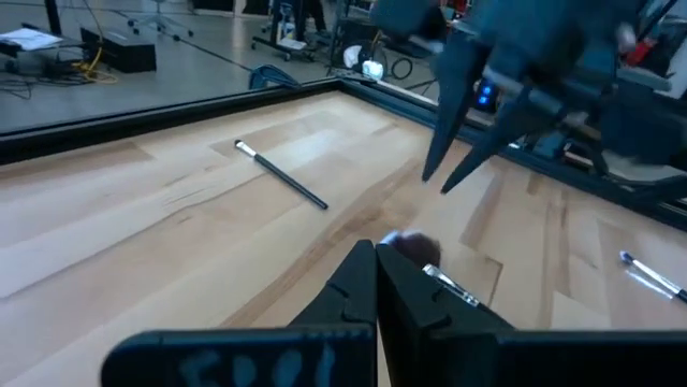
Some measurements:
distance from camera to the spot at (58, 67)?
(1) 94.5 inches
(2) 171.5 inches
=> 1
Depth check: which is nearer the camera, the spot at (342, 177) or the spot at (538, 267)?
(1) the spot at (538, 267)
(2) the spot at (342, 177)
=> 1
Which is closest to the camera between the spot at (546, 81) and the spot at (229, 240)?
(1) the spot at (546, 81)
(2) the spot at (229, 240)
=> 1
